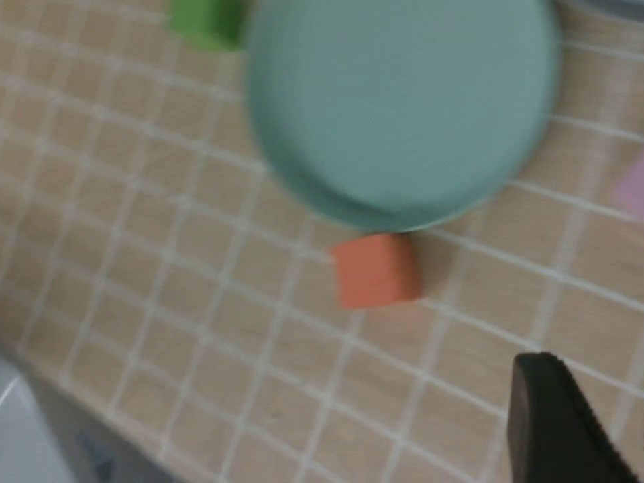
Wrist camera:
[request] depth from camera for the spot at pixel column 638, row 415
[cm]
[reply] about 28.5 centimeters
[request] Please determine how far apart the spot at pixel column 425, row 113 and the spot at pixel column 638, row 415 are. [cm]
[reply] about 19.4 centimeters
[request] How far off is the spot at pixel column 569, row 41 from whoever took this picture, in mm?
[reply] about 319 millimeters
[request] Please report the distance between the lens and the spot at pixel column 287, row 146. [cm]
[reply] about 38.4 centimeters
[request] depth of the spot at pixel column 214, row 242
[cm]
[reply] about 40.8 centimeters
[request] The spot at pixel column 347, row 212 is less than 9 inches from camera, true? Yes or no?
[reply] no
